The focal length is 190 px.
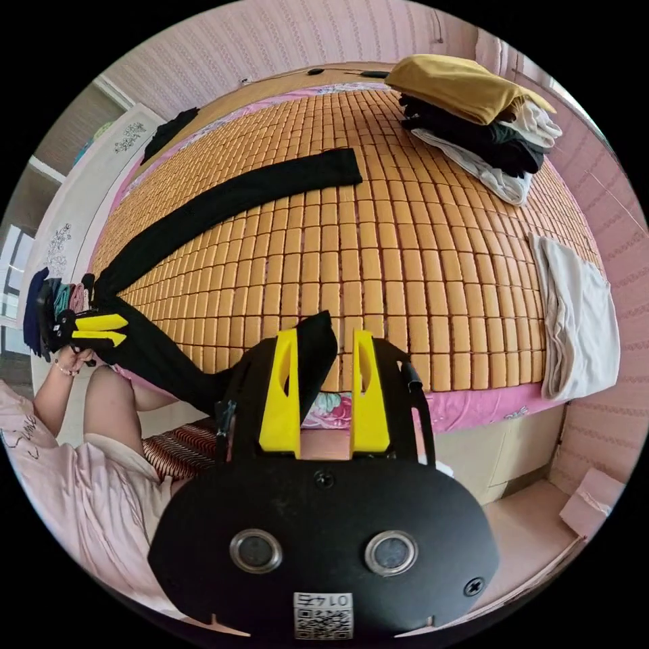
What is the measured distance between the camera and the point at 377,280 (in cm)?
20.7

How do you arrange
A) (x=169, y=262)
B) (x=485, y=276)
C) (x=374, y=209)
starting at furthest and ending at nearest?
1. (x=169, y=262)
2. (x=374, y=209)
3. (x=485, y=276)

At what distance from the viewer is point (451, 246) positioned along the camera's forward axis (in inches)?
7.56

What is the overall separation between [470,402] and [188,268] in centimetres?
45.5

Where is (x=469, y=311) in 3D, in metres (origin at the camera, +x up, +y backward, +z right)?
(0.023, -0.181, 0.163)

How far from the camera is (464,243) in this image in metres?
0.189

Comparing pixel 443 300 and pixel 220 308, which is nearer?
pixel 443 300

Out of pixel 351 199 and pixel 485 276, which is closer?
pixel 485 276

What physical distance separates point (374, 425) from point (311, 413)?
0.532 ft

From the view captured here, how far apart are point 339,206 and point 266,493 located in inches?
11.36

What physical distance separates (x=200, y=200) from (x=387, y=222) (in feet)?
1.208

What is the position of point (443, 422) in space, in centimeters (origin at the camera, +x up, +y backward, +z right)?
(-11.1, -18.9, 14.1)

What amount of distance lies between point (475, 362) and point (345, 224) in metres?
0.229

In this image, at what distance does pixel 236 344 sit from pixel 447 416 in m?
0.274

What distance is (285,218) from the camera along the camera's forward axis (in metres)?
0.241

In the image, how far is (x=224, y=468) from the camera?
0.044 m

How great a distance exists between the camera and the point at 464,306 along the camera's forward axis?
182 mm

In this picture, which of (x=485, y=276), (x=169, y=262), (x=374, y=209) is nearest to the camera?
(x=485, y=276)

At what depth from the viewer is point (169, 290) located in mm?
275

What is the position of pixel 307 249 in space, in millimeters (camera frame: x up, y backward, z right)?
(103, -227, -24)

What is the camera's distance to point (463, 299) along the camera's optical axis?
0.601 ft

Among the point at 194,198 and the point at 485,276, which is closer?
the point at 485,276

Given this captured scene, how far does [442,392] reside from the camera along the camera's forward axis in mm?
177
